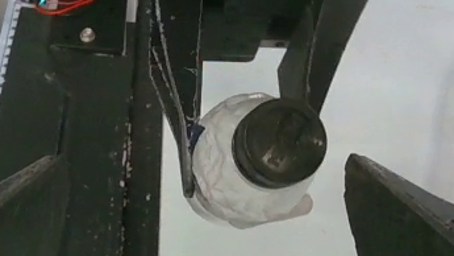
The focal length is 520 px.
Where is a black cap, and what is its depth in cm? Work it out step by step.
Pixel: (279, 143)
Edges: (237, 164), (320, 122)
Apparent size = sqrt((320 - 237)**2 + (164 - 122)**2) = 93 px
Real size ~ 3.3 cm
Depth = focal length * real size / apparent size = 520 * 3.3 / 93 = 18.5 cm
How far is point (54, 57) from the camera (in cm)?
49.6
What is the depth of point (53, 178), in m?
0.14
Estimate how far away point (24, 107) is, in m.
0.47
